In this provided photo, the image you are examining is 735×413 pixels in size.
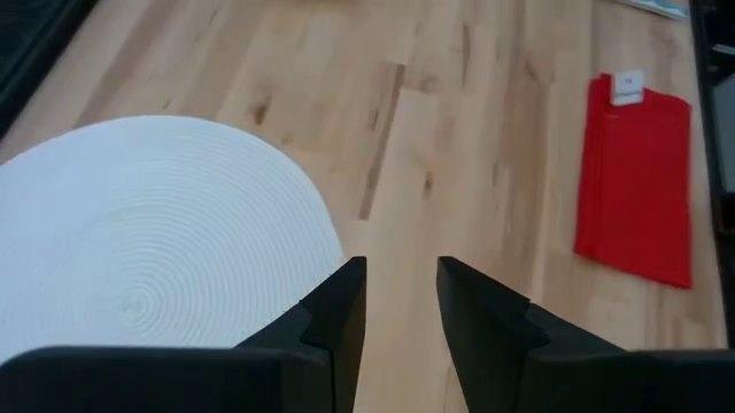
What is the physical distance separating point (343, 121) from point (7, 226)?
31.7 cm

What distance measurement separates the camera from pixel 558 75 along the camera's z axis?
445 mm

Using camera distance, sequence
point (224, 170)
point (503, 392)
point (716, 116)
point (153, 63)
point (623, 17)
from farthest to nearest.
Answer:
point (623, 17)
point (716, 116)
point (153, 63)
point (224, 170)
point (503, 392)

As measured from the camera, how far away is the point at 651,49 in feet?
1.564

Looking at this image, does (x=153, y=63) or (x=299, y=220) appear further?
(x=153, y=63)

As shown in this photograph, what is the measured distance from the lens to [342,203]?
1.180 ft

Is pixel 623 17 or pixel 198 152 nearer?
pixel 198 152

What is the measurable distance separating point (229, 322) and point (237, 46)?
11.75 inches

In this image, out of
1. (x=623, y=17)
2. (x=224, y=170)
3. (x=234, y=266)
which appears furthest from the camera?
(x=623, y=17)

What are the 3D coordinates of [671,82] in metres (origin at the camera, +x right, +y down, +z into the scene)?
(0.376, -0.161, 0.460)

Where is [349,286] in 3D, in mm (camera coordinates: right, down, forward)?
(-5, 17, 83)

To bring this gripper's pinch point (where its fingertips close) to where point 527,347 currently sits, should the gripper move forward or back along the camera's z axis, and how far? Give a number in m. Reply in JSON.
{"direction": "back", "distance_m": 0.051}

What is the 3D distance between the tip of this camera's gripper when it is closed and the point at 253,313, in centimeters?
24.5

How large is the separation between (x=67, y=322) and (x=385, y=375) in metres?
0.265

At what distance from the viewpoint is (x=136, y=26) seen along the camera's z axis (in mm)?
412

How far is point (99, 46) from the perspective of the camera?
0.398 m

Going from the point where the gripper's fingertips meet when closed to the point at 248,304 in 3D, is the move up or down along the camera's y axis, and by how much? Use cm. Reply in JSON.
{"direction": "down", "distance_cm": 6.2}

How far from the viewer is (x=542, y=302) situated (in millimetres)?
346

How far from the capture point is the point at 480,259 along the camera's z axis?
35.4 cm

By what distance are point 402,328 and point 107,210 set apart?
0.943 feet

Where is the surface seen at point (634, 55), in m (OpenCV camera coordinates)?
(0.337, -0.198, 0.470)

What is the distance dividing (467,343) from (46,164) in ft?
1.394

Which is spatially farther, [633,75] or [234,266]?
[633,75]

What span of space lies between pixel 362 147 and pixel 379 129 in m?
0.029

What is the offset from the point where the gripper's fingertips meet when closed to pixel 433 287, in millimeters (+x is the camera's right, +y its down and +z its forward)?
(47, 51, 230)

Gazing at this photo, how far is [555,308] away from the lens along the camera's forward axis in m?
0.345

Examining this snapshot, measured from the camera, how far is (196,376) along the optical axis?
34 mm
